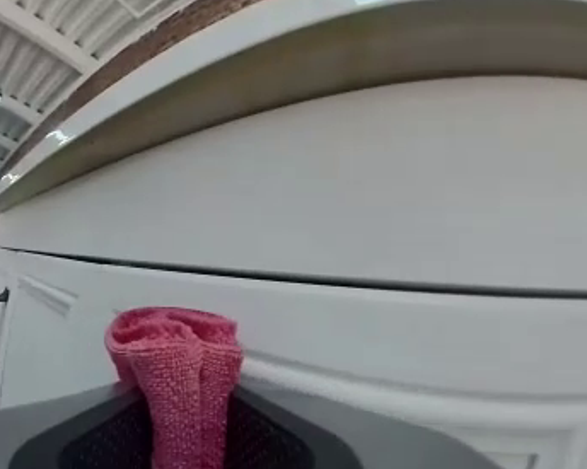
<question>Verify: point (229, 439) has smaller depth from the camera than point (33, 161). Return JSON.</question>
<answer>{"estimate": true}</answer>
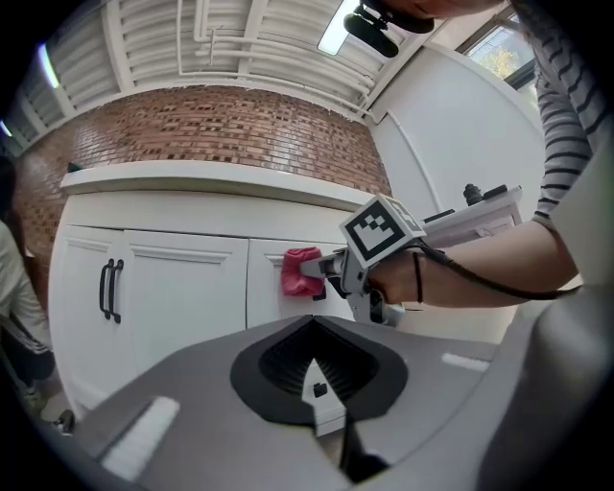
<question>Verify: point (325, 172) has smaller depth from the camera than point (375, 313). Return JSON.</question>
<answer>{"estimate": false}</answer>
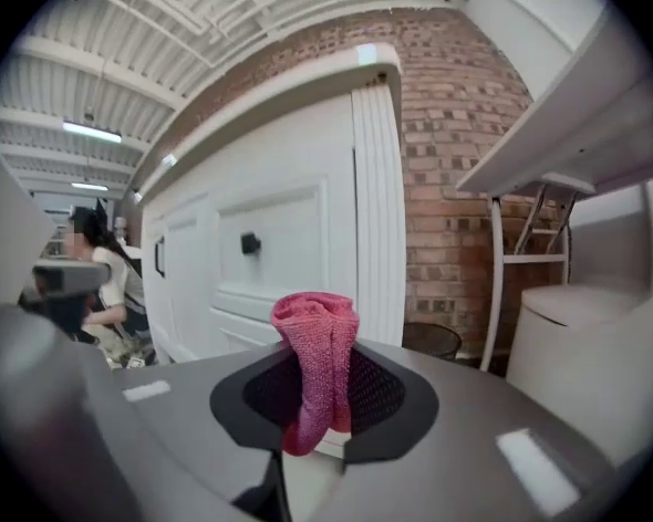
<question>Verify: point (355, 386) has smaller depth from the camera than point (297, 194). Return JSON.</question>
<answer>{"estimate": true}</answer>
